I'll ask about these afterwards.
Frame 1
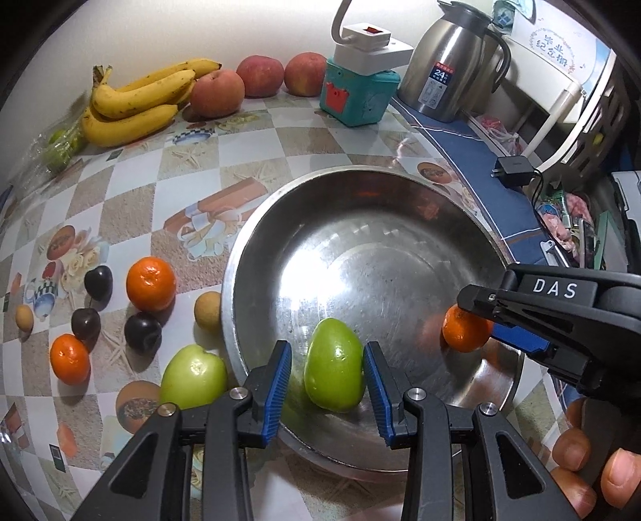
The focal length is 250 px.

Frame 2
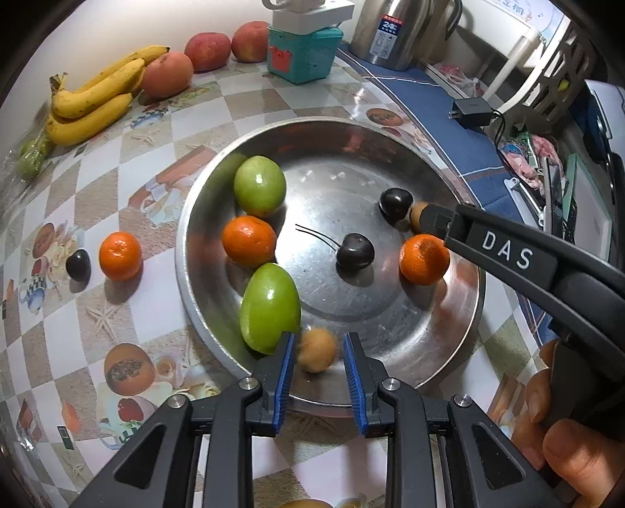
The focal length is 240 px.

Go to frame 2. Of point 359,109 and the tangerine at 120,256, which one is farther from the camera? point 359,109
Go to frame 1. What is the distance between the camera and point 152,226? approximately 16.9 centimeters
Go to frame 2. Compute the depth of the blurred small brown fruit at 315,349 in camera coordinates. approximately 13.5 centimeters
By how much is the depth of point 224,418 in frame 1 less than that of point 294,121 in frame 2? 11.1 centimeters
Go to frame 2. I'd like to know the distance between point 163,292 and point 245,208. approximately 8.9 centimeters
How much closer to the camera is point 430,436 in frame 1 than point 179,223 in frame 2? 8.1 centimeters
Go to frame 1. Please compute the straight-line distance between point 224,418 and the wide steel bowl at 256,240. approximately 11.2 centimeters
